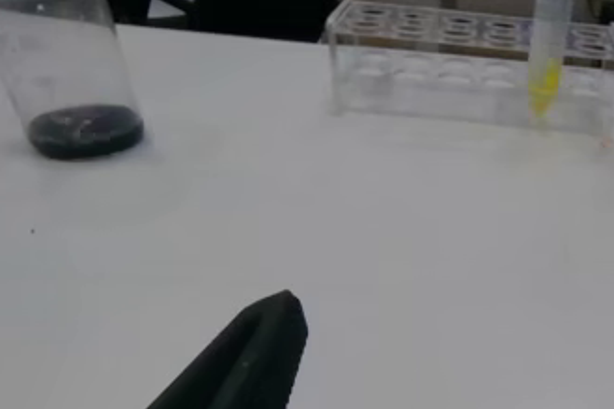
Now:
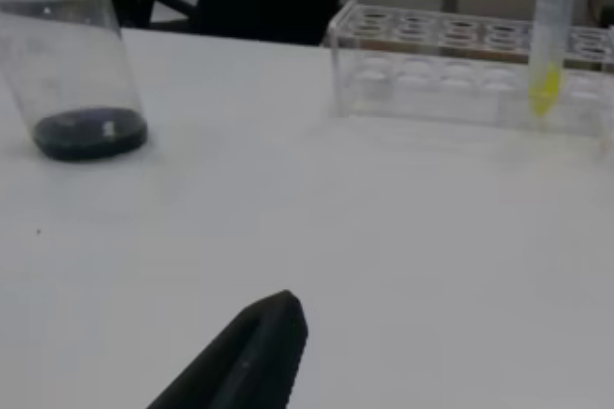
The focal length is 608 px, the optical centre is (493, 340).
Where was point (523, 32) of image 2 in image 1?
[523, 29]
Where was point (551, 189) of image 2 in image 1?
[551, 187]
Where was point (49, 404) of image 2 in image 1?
[43, 406]
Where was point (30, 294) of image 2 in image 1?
[25, 294]
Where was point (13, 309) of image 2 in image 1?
[8, 309]
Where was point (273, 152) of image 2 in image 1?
[270, 150]
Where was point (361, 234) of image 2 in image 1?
[359, 233]
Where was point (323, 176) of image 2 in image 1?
[321, 174]
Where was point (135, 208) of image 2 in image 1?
[131, 207]
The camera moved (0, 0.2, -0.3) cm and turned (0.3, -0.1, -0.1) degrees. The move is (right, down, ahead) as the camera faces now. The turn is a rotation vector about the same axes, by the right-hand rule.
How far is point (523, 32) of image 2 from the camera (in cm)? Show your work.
Match in image 1: (523, 29)
Lens distortion: small
With the camera's turn undone = (523, 29) rotated by (-0.3, 0.1, 0.1) degrees = (525, 33)
Parallax in x = 525 - 523 = 2 px, too small to triangulate
Depth by eye ≈ 51.9 cm
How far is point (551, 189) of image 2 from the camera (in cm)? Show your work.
Match in image 1: (551, 187)
Lens distortion: small
With the camera's turn undone = (551, 187) rotated by (-0.3, 0.1, 0.1) degrees = (552, 190)
Parallax in x = 552 - 551 = 1 px, too small to triangulate
Depth by eye ≈ 45.3 cm
